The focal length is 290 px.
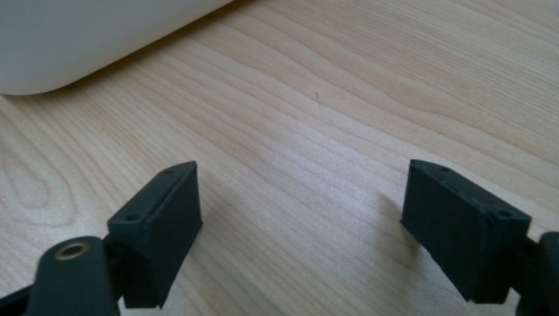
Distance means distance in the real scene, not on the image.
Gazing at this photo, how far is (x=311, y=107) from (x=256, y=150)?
3.3 centimetres

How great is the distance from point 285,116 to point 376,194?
0.05m

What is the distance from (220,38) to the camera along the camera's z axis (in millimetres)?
152

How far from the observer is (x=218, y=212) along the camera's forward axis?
0.348 feet

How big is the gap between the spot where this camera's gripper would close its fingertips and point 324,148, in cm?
1.6

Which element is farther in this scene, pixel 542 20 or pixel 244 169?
pixel 542 20

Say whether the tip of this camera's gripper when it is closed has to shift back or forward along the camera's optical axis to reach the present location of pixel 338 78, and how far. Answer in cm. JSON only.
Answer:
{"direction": "forward", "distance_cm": 2.6}

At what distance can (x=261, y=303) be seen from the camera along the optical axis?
0.09 metres

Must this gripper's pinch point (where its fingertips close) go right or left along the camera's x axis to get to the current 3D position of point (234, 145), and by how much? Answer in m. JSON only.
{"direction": "left", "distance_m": 0.028}

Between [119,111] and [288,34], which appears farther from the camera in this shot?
[288,34]

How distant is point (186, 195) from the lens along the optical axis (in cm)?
7.9

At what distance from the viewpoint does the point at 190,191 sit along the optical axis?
0.268ft

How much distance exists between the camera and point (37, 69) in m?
0.11

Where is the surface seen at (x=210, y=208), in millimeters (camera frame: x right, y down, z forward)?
(-26, 19, 107)

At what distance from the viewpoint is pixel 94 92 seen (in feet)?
0.44

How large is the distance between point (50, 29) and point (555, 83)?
222mm

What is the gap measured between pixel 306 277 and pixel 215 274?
3.0 cm

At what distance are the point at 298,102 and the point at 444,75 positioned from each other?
0.07 meters

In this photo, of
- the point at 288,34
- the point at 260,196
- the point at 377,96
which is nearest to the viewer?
the point at 260,196

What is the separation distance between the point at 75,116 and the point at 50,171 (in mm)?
28

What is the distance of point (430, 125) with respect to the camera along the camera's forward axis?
126 mm

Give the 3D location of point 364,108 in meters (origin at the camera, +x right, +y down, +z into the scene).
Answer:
(0.039, -0.022, 0.130)

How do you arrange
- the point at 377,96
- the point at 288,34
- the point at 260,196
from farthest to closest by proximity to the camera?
the point at 288,34, the point at 377,96, the point at 260,196

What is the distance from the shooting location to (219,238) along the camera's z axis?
101 millimetres

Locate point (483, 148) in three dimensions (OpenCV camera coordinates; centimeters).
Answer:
(8.6, -0.4, 12.0)

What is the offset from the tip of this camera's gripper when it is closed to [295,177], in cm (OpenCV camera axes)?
(-0.2, 0.1, 0.1)
